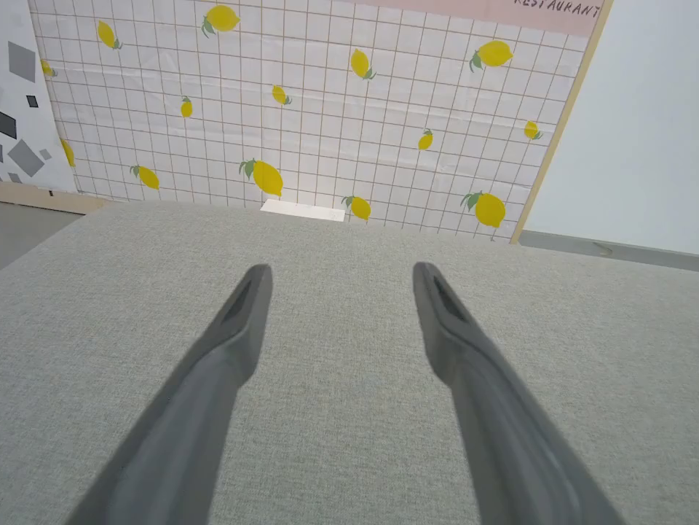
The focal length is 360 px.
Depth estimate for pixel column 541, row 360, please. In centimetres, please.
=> The distance from the camera to pixel column 541, row 360 is 27.5 cm.
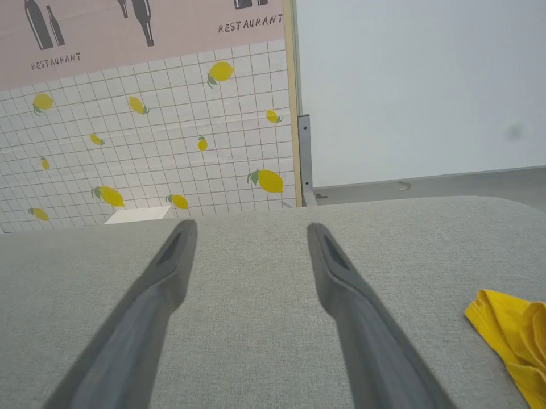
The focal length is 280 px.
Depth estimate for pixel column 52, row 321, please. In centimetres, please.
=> The distance from the camera to pixel column 52, row 321 is 26.6 cm.
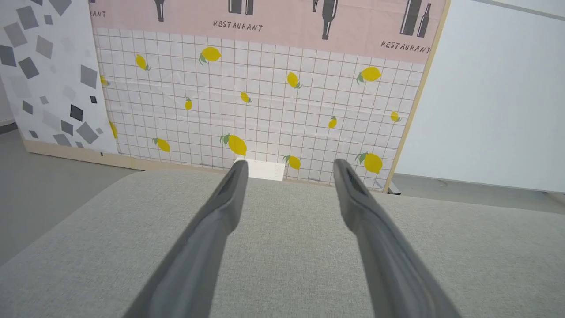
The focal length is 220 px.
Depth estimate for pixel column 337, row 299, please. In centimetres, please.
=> The distance from the camera to pixel column 337, row 299 is 22.0 cm.
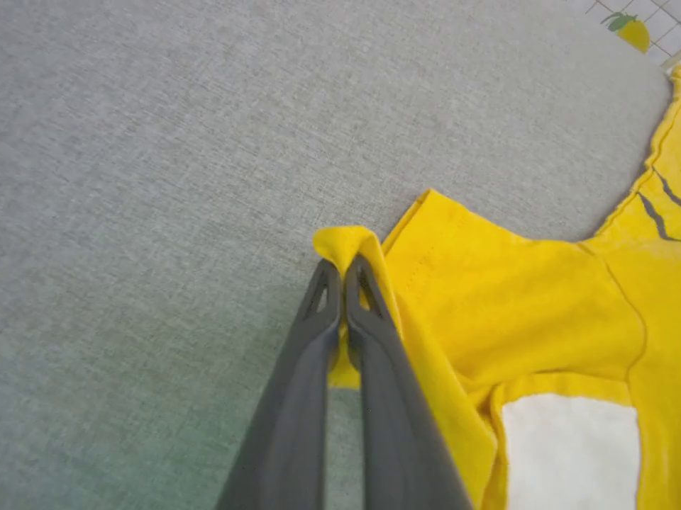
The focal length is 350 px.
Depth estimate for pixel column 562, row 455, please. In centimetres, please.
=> The distance from the camera to pixel column 562, row 455 is 12.4 cm.
